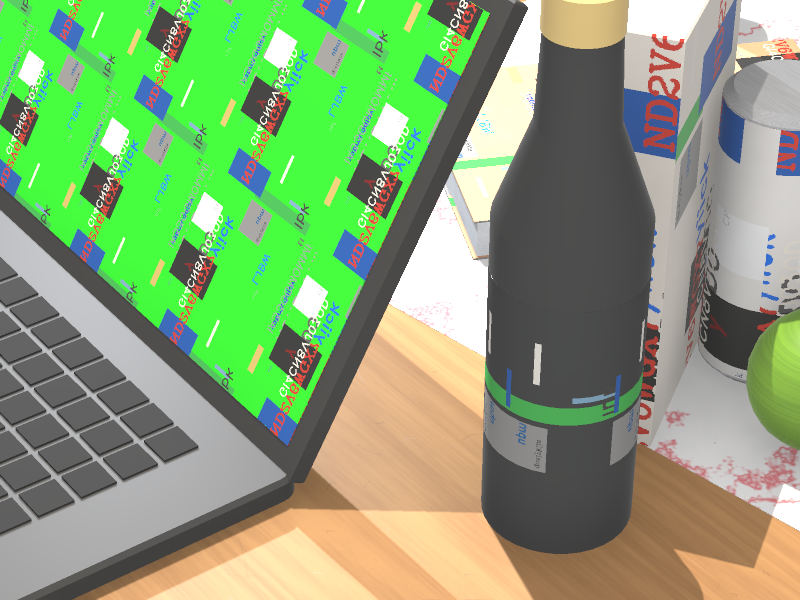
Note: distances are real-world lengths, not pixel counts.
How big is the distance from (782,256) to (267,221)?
8.31 inches

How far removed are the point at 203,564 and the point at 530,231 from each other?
190 mm

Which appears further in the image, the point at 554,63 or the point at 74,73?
the point at 74,73

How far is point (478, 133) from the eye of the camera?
1075mm

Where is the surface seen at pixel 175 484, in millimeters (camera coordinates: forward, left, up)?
(873, 89, -73)

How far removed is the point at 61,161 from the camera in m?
1.01

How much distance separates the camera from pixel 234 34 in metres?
0.93

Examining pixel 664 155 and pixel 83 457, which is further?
pixel 83 457

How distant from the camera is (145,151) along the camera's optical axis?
96.5 cm

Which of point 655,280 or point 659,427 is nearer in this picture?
point 655,280

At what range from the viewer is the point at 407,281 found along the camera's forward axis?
39.72 inches

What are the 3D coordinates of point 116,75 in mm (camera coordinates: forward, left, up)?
(986, 127, 100)

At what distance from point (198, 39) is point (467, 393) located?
191 millimetres

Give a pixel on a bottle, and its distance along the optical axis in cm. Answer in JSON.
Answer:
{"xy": [568, 297], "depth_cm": 78.8}

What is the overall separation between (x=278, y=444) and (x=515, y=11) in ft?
0.65

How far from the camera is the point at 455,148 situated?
0.84 meters

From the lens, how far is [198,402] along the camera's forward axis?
91.6 centimetres

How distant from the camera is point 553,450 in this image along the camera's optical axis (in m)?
0.83
